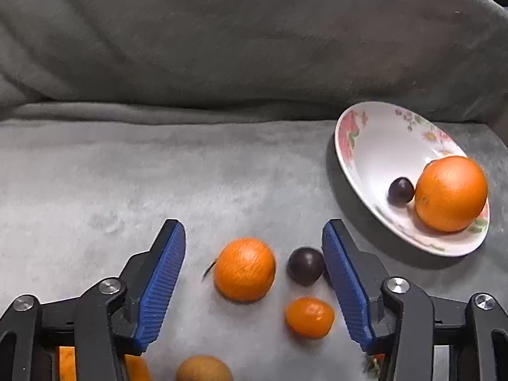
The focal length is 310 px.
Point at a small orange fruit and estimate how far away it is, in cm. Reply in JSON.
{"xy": [309, 317], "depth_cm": 15.3}
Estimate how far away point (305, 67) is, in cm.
25.3
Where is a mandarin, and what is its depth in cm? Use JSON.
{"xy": [245, 270], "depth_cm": 15.4}
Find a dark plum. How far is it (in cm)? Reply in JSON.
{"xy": [401, 189], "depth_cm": 24.0}
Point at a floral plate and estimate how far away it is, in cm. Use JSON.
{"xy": [361, 143], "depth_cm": 27.8}
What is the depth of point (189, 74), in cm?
23.4
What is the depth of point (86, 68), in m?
0.21
